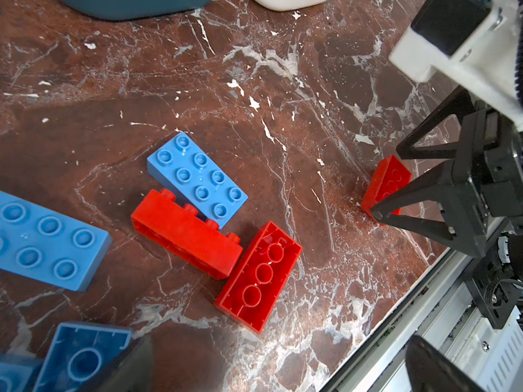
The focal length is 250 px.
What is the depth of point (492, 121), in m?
0.162
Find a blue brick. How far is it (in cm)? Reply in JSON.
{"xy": [197, 179], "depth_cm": 17.5}
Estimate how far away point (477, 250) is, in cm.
17.5
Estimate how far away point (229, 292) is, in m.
0.164
